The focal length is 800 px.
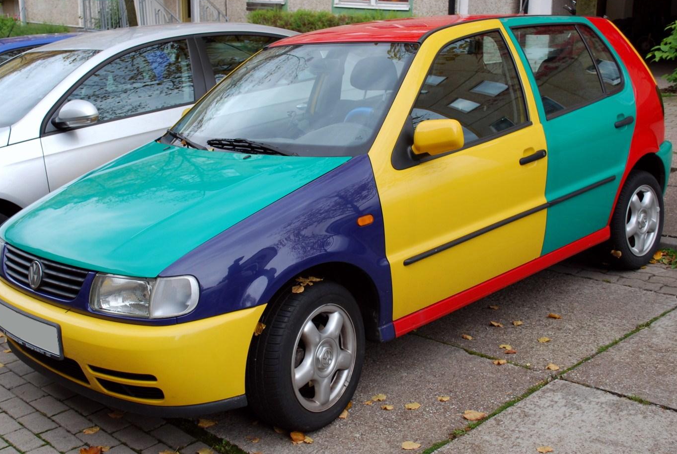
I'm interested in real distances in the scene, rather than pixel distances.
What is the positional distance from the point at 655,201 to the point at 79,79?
13.6ft

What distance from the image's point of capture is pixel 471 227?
4227 millimetres

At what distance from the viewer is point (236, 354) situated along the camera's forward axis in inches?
130

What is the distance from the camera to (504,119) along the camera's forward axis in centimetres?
450

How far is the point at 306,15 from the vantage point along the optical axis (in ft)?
55.0

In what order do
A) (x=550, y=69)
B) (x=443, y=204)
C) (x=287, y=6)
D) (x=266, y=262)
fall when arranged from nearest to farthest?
(x=266, y=262) < (x=443, y=204) < (x=550, y=69) < (x=287, y=6)

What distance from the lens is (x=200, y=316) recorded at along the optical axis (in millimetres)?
3209

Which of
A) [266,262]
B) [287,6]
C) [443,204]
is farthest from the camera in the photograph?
[287,6]

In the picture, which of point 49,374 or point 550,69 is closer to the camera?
point 49,374

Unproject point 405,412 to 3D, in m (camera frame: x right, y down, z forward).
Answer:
(0.32, 0.89, 3.85)

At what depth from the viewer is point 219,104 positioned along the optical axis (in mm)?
4816

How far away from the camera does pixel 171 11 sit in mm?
23322

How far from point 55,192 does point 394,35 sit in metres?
2.03

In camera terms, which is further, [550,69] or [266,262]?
[550,69]

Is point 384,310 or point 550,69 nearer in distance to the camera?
point 384,310

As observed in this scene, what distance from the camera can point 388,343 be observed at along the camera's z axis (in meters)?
4.69

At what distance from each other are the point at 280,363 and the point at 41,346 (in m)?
1.08

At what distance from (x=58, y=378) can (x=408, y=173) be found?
1902 mm

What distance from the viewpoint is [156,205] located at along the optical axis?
3670mm

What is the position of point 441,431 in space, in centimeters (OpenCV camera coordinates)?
(47, 93, 365)

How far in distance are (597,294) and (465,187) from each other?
163cm

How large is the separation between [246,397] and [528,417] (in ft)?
4.27

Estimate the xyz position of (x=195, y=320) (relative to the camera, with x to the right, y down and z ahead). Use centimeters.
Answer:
(-57, 37, 320)
